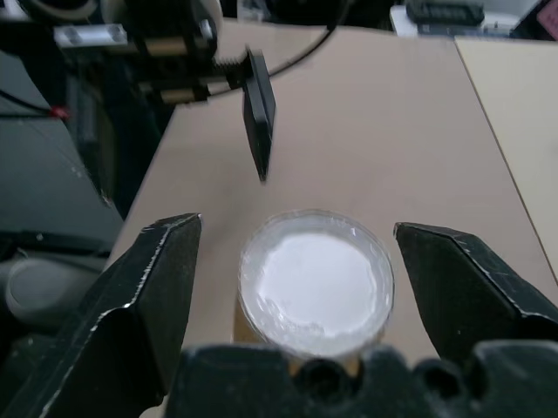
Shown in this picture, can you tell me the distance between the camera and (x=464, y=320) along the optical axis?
69mm

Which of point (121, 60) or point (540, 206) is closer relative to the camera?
point (121, 60)

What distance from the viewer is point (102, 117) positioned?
170 millimetres

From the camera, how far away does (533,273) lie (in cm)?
30.9

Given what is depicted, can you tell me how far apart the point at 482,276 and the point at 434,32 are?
1.048 metres

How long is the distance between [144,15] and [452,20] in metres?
1.013

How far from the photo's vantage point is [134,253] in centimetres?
6.9

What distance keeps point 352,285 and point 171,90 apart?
16.0 cm

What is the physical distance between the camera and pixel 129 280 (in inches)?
2.46

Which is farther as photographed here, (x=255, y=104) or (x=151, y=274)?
(x=255, y=104)

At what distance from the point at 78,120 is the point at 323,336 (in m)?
0.148

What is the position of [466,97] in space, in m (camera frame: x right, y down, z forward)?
(0.267, -0.154, 0.475)

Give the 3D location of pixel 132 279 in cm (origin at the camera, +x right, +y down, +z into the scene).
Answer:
(-2.6, 1.3, 6.3)

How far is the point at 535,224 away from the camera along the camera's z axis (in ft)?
1.131

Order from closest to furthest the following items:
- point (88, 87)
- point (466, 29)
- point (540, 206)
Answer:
point (88, 87)
point (540, 206)
point (466, 29)

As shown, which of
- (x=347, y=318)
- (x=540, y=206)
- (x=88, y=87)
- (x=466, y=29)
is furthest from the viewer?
(x=466, y=29)

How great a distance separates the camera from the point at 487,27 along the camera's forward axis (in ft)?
3.065

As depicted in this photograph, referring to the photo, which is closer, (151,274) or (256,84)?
(151,274)

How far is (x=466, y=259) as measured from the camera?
7.0cm

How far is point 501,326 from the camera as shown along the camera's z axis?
0.061 m

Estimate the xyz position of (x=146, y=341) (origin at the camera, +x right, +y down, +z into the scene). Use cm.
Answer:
(-2.3, 2.4, 6.1)

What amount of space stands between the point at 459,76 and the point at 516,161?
6.74 inches

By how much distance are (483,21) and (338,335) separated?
115.5cm
